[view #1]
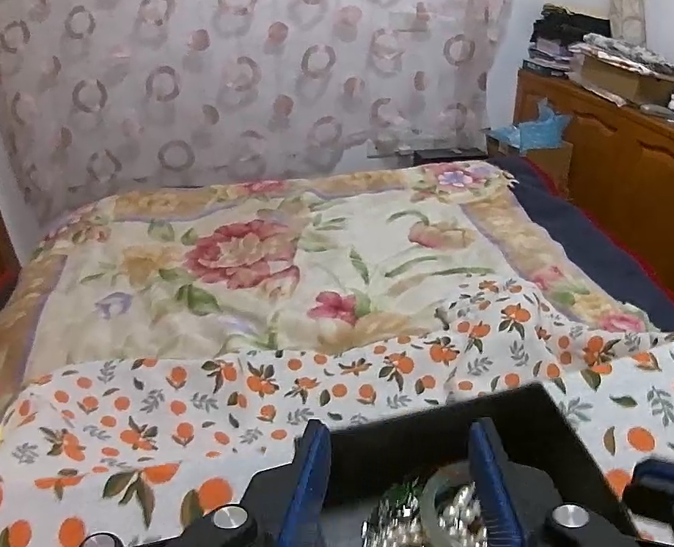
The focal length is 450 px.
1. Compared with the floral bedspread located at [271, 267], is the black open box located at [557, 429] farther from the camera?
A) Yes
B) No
B
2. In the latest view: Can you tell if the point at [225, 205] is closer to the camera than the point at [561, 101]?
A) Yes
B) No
A
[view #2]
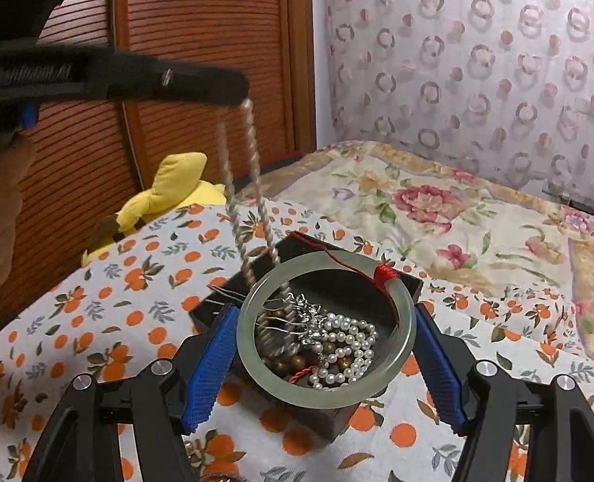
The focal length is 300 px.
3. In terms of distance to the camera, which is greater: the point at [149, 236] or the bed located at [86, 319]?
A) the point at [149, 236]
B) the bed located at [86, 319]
A
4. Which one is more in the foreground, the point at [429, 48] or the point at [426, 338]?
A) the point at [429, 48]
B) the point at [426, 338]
B
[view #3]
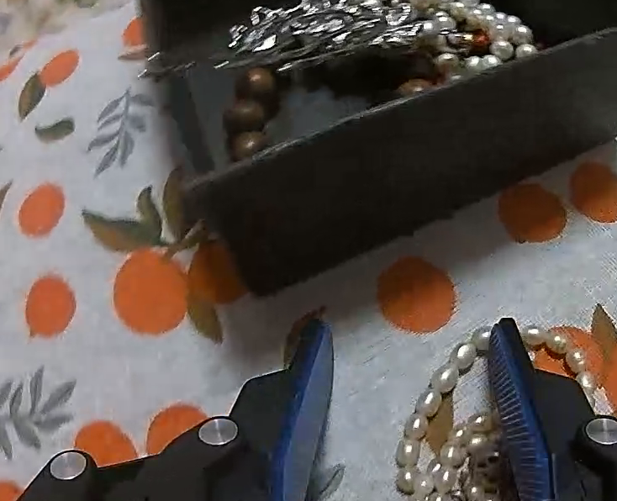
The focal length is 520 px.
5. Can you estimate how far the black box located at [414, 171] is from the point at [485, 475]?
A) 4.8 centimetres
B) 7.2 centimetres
B
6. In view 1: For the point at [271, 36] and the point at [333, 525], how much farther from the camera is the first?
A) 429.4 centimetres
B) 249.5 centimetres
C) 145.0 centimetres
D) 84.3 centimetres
C
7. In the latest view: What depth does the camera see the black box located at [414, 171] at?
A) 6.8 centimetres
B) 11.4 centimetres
B
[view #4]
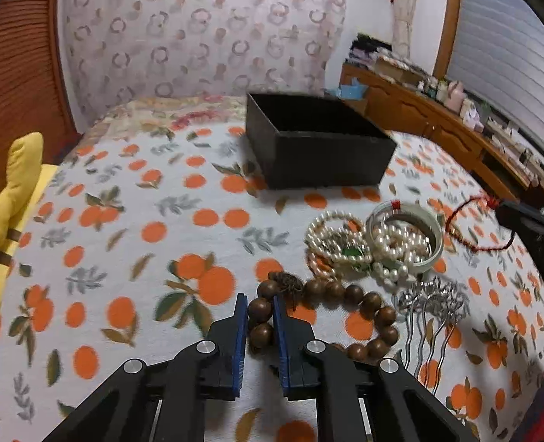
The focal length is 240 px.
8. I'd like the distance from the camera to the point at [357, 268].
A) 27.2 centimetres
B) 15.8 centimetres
B
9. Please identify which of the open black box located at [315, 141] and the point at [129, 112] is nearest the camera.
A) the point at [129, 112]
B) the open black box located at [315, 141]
B
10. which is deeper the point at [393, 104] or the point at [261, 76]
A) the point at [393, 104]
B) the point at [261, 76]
B
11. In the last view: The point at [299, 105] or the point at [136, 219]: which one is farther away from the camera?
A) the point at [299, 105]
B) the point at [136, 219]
A
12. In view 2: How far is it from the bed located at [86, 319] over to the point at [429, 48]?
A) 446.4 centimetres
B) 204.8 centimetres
B
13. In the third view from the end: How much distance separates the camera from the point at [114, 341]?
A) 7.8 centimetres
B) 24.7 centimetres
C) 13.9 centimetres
B
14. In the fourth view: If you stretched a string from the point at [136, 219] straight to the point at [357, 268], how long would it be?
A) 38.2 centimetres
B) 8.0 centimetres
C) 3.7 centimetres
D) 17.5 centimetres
D
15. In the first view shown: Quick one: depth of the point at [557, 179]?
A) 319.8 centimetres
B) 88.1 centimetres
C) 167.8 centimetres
C
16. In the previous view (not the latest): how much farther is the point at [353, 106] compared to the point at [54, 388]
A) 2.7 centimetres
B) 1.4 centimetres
A
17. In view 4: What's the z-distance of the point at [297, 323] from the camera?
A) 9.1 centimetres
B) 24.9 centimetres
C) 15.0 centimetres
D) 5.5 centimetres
A
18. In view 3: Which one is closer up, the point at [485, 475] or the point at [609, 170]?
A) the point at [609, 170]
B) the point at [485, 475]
B
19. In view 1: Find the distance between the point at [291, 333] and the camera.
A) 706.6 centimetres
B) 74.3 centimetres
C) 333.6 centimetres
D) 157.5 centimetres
B
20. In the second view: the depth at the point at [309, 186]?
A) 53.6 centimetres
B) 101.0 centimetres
B
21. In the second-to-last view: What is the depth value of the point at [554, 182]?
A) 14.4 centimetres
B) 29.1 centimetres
A
